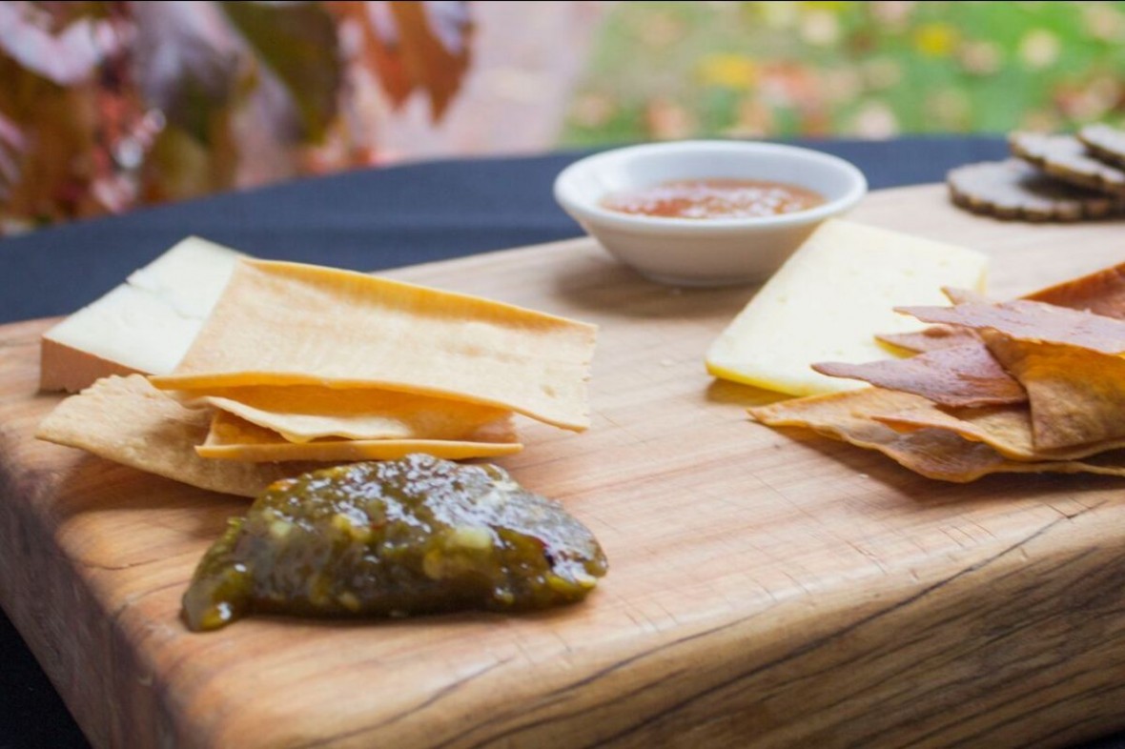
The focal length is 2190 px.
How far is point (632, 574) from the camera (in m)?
0.462
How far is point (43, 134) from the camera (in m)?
0.824
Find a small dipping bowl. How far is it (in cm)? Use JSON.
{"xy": [705, 235], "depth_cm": 62.5}
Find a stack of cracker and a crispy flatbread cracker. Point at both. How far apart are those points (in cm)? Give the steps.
Stack of cracker: at (333, 381), depth: about 49.8 cm
Crispy flatbread cracker: at (388, 342), depth: about 52.7 cm
Offset in the image plane: about 1.4 cm
Depth offset = 52.7 - 49.8 = 2.9 cm
Total distance = sqrt(offset in the image plane^2 + depth offset^2) = sqrt(1.4^2 + 2.9^2) = 3.2 cm
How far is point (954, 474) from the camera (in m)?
0.493
